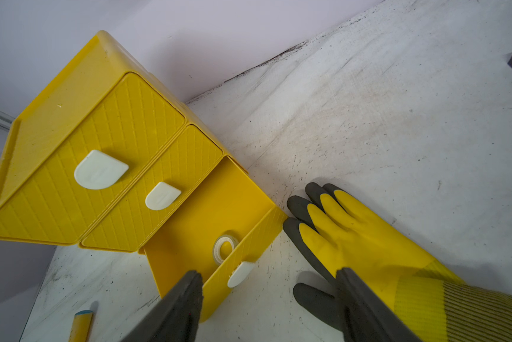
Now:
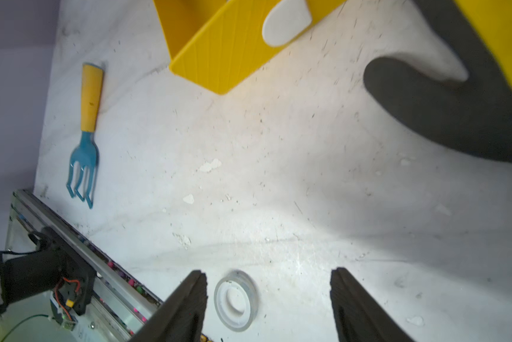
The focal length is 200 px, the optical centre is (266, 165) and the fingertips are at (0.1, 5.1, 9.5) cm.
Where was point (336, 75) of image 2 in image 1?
[280, 291]
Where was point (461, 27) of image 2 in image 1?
[324, 271]
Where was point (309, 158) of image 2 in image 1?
out of view
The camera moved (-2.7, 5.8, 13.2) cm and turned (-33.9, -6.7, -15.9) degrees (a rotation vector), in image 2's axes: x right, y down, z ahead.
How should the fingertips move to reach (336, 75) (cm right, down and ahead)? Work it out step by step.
In image 1: (280, 291)
Lens distortion: small, but non-square pixels can throw off triangulation
Estimated depth ≈ 16.7 cm
Right of the camera ≈ 5.8 cm
Down from the camera ≈ -7.0 cm
Offset = (right, down, depth) - fingertips = (5.8, -7.0, 16.7) - (0.1, 5.1, 9.5) = (5.7, -12.1, 7.2) cm
Between the fingers? no
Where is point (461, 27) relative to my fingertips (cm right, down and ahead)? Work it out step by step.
In image 1: (324, 271)
Lens distortion: small, but non-square pixels can throw off triangulation
Estimated depth ≈ 10.8 cm
Right of the camera ≈ 10.6 cm
Down from the camera ≈ -7.0 cm
Offset = (right, down, depth) - fingertips = (10.6, -7.0, 10.8) - (0.1, 5.1, 9.5) = (10.5, -12.1, 1.3) cm
Between the fingers? no
